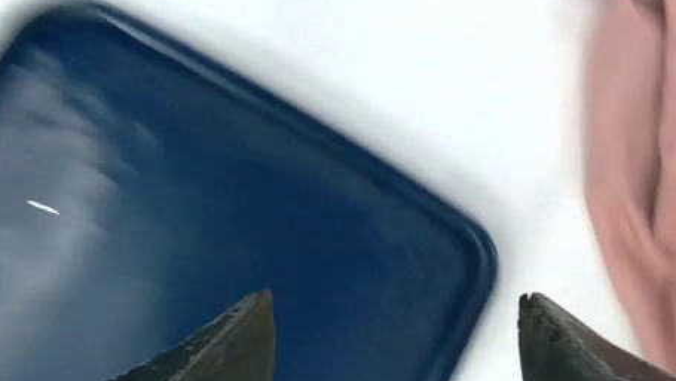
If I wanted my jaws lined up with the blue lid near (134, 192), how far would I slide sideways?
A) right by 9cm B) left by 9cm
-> B)
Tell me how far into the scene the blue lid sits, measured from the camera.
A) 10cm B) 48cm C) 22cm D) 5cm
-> C)
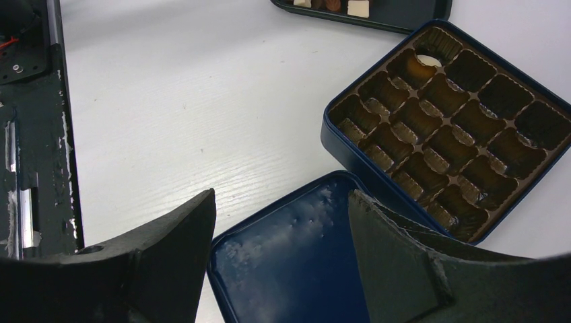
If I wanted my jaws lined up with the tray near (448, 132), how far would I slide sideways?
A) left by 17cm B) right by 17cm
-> B)
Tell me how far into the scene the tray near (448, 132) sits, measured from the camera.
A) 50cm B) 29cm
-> B)
